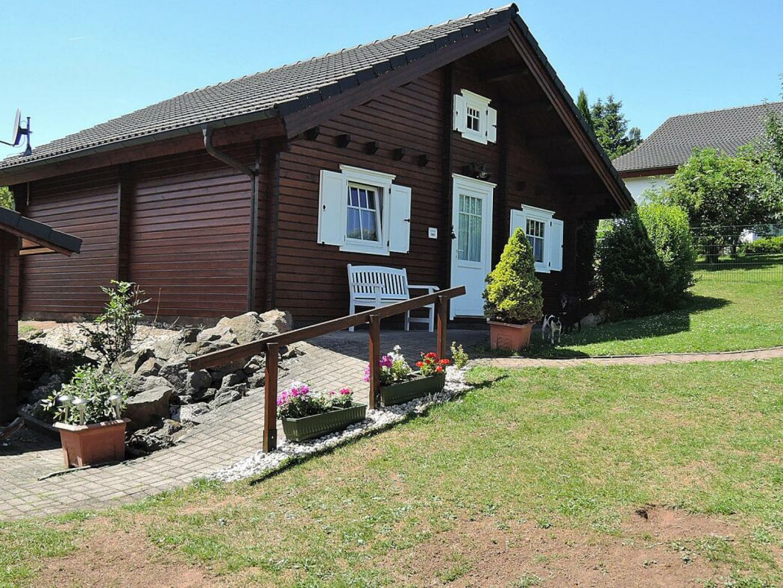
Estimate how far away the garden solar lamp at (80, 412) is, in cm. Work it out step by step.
Opposite edges: (81, 398), (79, 424)
True size ≈ 23.2 cm
Size in pixels = √((81 − 79)² + (424 − 398)²) = 26 px
Focal length ≈ 660 px
Distance from the camera = focal length × true size / size in pixels = 660 × 23.2 / 26 = 588.9 cm
